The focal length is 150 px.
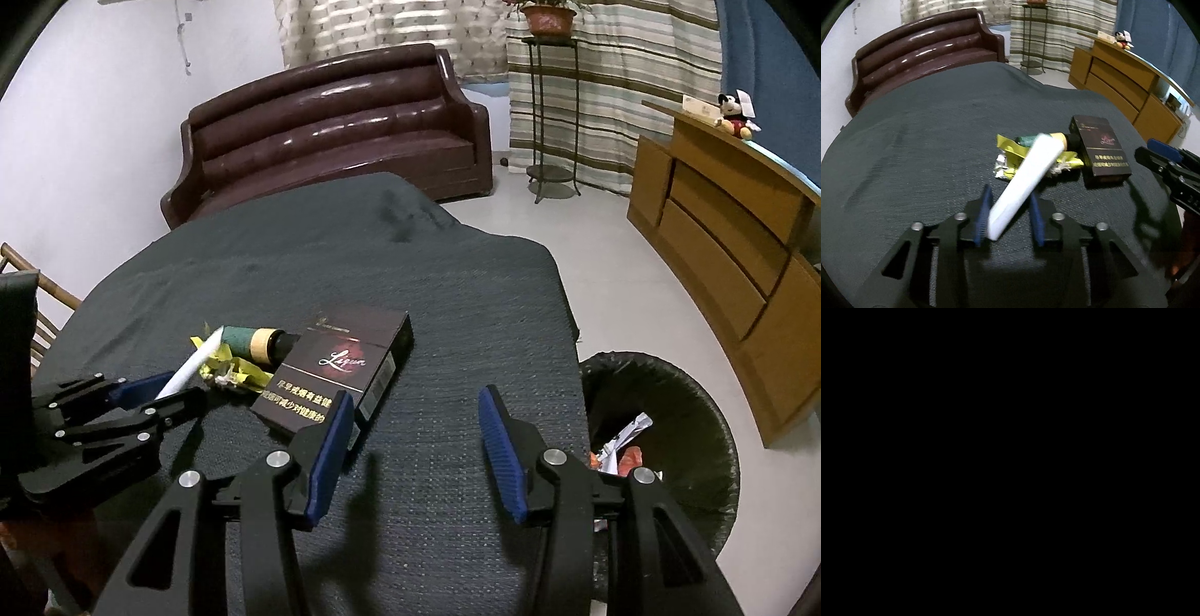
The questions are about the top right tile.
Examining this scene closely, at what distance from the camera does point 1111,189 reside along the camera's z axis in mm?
129

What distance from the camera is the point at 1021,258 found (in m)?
0.096

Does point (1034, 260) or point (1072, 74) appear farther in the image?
point (1072, 74)

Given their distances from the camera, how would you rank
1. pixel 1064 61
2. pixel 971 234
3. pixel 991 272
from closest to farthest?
1. pixel 971 234
2. pixel 991 272
3. pixel 1064 61

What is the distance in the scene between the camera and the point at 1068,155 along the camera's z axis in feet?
0.419

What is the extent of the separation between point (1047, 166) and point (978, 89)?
244 mm

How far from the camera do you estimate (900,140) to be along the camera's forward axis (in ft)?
0.549

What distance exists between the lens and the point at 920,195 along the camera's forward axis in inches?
4.90

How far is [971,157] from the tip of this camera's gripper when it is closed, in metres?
0.057

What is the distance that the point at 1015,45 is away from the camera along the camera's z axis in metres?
1.631

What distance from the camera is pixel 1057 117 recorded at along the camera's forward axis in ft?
0.637

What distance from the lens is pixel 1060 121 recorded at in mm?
190

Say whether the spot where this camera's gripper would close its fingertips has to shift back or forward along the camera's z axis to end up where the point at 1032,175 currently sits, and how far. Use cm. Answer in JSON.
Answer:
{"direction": "back", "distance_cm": 2.1}

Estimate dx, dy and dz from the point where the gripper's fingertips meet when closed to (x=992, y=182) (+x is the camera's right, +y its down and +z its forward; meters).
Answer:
(-0.017, -0.007, 0.006)

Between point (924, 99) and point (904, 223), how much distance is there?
0.837 ft

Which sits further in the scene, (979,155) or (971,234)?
(979,155)

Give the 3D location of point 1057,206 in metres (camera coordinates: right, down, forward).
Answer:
(0.041, 0.048, 0.122)

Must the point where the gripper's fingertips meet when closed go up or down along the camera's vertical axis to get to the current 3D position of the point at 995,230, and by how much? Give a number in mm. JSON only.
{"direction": "down", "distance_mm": 22}

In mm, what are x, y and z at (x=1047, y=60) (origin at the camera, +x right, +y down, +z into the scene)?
(499, -1273, 1665)

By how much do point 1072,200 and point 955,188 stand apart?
0.114m

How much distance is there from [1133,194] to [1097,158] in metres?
0.071

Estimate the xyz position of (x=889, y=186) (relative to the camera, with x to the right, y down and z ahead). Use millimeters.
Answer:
(-146, 39, 126)

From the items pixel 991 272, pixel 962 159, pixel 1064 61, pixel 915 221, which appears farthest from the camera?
pixel 1064 61

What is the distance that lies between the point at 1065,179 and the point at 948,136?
0.146 metres

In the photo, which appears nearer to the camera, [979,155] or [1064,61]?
[979,155]

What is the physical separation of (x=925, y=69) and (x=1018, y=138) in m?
1.536

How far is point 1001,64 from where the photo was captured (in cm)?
38.7
